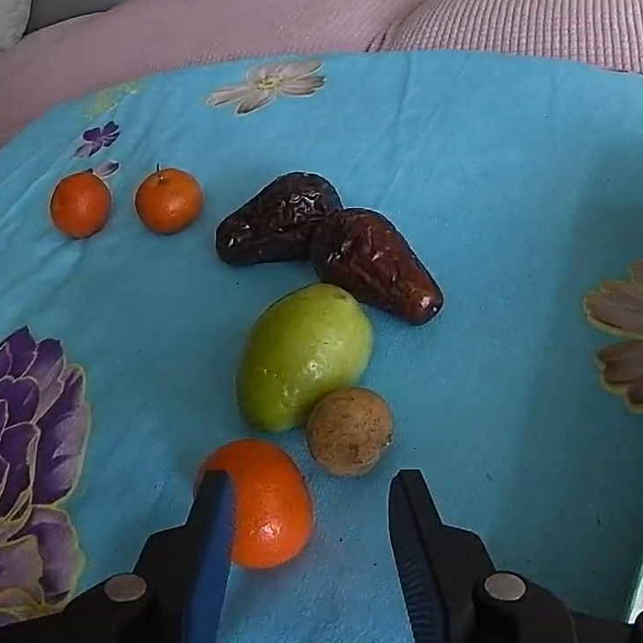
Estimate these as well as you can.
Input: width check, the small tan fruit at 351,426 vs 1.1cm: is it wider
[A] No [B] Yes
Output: B
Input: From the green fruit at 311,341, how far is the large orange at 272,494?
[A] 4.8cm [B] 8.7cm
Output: A
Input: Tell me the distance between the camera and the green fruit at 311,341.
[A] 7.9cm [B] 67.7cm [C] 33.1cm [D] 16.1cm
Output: D
